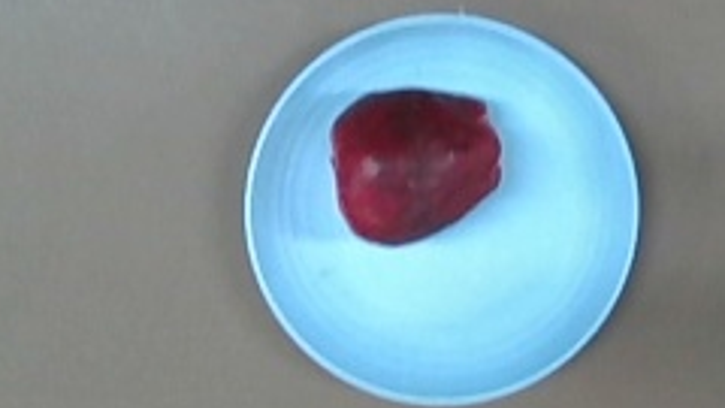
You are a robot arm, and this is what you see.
1. Suppose the plate at column 530, row 291 gets nudged to the right in the picture; would it end up more centred?
no
2. In a list sorted by decreasing x-coordinate, would an object exactly at the image centre come after or before the plate at column 530, row 291?
after
